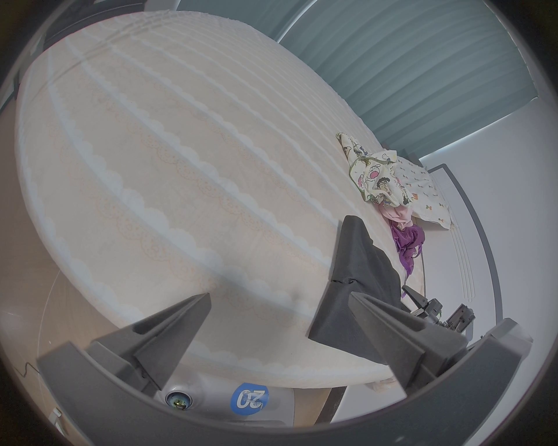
The spot at pixel x=204, y=276 sits 118 millimeters from the camera.
Of the spot at pixel x=348, y=230 and the spot at pixel x=377, y=223, nearest the camera position is the spot at pixel x=348, y=230.
Given the spot at pixel x=208, y=132 and the spot at pixel x=361, y=230, the farther one from the lens is the spot at pixel x=361, y=230.
The distance from the camera to the spot at pixel x=246, y=280 is 137 millimeters.
